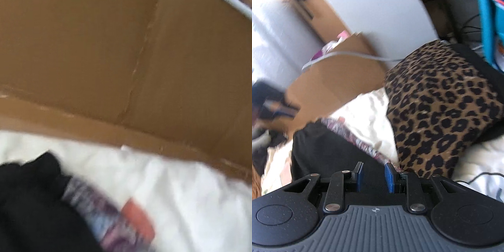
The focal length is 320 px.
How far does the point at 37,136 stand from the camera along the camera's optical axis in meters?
0.316

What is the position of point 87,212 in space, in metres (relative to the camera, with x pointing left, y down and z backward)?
(0.032, 0.071, -0.256)

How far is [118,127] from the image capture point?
34.2cm

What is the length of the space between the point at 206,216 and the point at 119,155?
0.344ft

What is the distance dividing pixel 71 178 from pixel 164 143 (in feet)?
0.375

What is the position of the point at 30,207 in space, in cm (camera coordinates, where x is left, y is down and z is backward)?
(7.9, 6.4, -24.6)

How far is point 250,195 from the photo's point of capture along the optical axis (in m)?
0.305

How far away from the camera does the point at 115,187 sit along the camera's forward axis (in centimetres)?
29.8

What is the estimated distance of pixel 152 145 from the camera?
336 mm

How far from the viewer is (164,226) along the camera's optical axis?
0.276 meters

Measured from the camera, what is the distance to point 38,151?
30.3 centimetres

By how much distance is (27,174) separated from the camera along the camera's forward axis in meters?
0.263

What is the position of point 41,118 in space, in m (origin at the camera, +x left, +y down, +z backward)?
(0.090, -0.010, -0.334)

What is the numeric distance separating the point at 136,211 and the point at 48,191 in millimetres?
80

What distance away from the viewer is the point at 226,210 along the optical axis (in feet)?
0.954

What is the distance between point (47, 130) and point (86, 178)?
0.069 m

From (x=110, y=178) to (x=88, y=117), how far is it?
0.077 m
